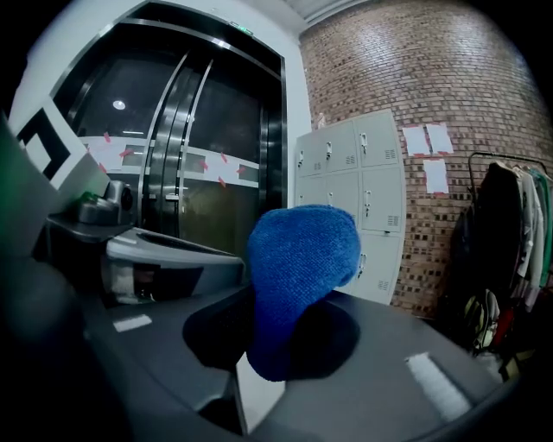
Which object lies further away from the lens, the point at x=214, y=232 or the point at x=247, y=154?
The point at x=247, y=154.
Compute the depth of the point at x=392, y=208 in camera coordinates. Report lengths in cm.
~67.1 cm.
Is the point at x=343, y=270 less than 10 cm away from where the picture was taken? Write 1 for yes and 0 for no.
1
In this photo, does the point at x=332, y=127 lie less than 40 cm from the point the shot was taken from? Write 1 for yes and 0 for no.
0
From this vantage point, how far off is the point at x=304, y=104? Report lengths in cm.
~140.2 cm.
